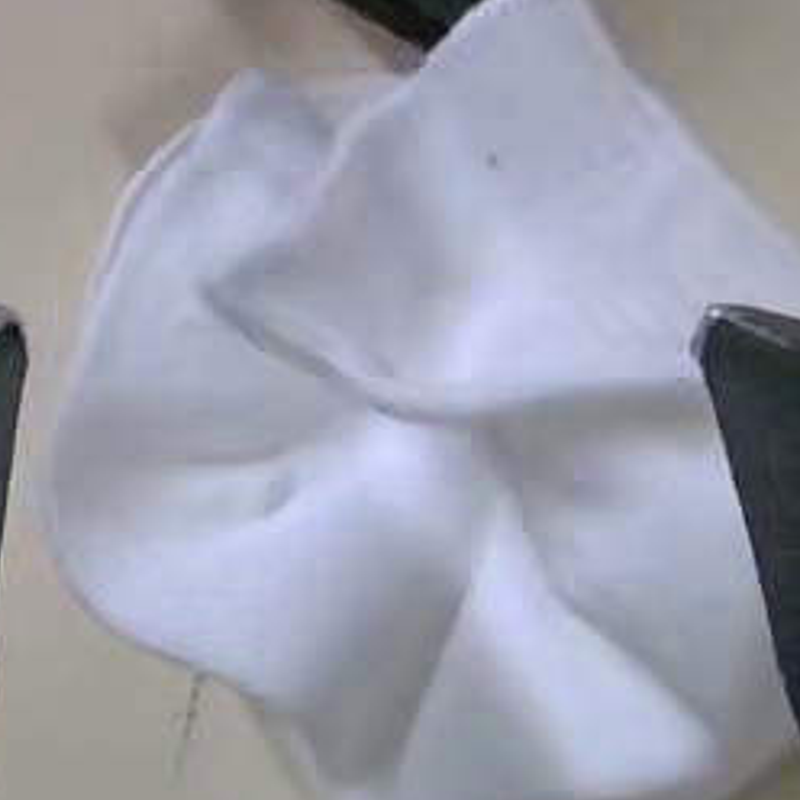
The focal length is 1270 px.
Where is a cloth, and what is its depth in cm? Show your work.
Position in the image: (388, 472)
Endpoints: (214, 673), (752, 205)
Size in the image = √((752 − 214)² + (673 − 205)²) = 713 px
Physical size ≈ 8.8 cm
Depth = focal length × physical size ÷ size in the image = 1270 × 8.8 ÷ 713 = 15.7 cm
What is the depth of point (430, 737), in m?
0.14
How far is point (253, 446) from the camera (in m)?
0.16
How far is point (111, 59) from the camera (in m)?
0.25
